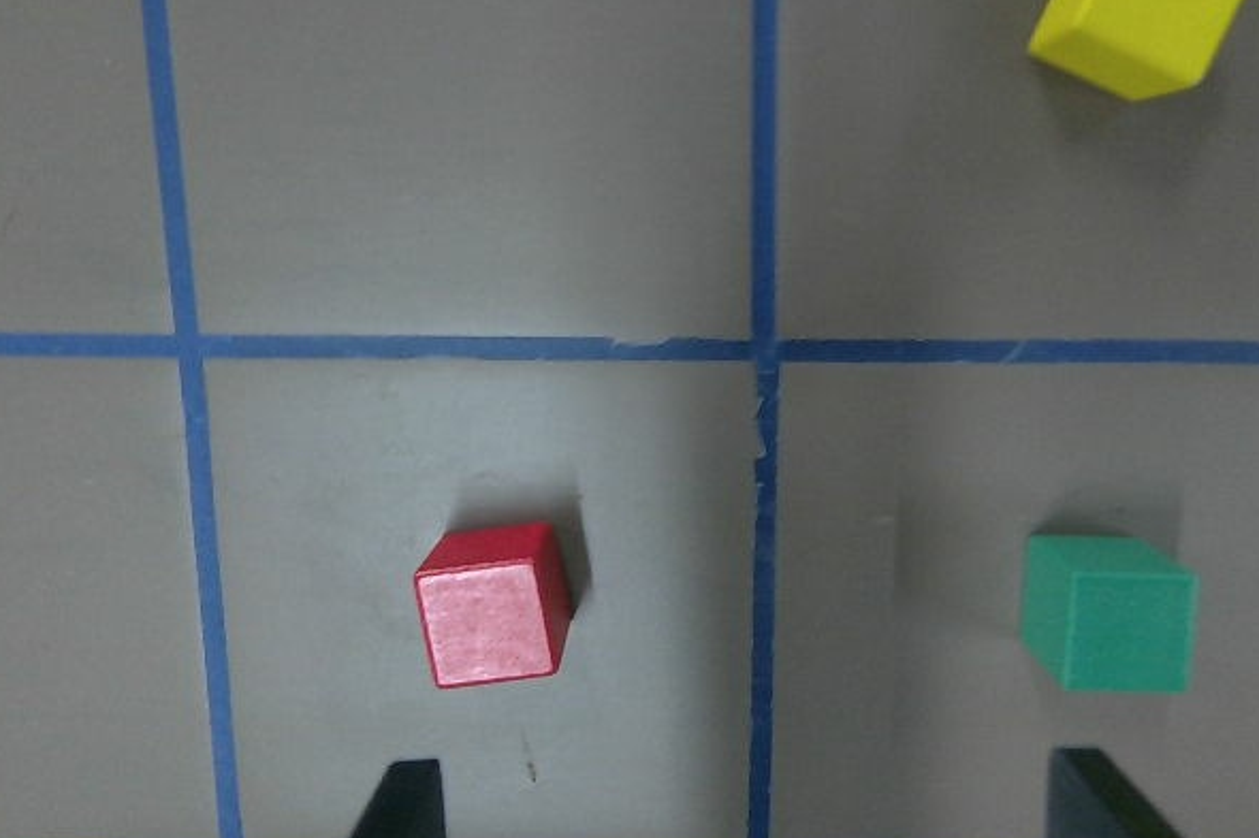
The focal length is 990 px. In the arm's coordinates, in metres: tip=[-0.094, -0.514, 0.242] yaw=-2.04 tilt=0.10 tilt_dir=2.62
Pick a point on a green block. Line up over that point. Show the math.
Green block: pixel (1108, 619)
Spot straight below the gripper: (694, 444)
Error right in the picture ~ 0.154 m
Error up in the picture ~ -0.060 m
Picture right, in the arm's axes = (cos(yaw), sin(yaw)) = (cos(-2.04), sin(-2.04)) = (-0.452, -0.892)
Picture up, in the arm's axes = (-sin(yaw), cos(yaw)) = (0.892, -0.452)
Move = error right * picture right + error up * picture up = 0.154 * (-0.452, -0.892) + (-0.060) * (0.892, -0.452) = (-0.123, -0.110) m
Goal = tip + move = (-0.094, -0.514) + (-0.123, -0.110) = (-0.217, -0.624) m
Length of the move = sqrt((-0.123)**2 + (-0.110)**2) = 0.165 m
Lined up already (within 0.02 m)? 0.165 >= 0.02, so no
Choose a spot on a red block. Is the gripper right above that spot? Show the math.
Red block: pixel (496, 608)
Spot straight below the gripper: (694, 444)
Error right in the picture ~ -0.074 m
Error up in the picture ~ -0.050 m
Picture right, in the arm's axes = (cos(yaw), sin(yaw)) = (cos(-2.04), sin(-2.04)) = (-0.452, -0.892)
Picture up, in the arm's axes = (-sin(yaw), cos(yaw)) = (0.892, -0.452)
Move = error right * picture right + error up * picture up = -0.074 * (-0.452, -0.892) + (-0.050) * (0.892, -0.452) = (-0.011, 0.089) m
Goal = tip + move = (-0.094, -0.514) + (-0.011, 0.089) = (-0.105, -0.425) m
Length of the move = sqrt((-0.011)**2 + 0.089**2) = 0.090 m
Lined up (within 0.02 m)? 0.090 >= 0.02, so no
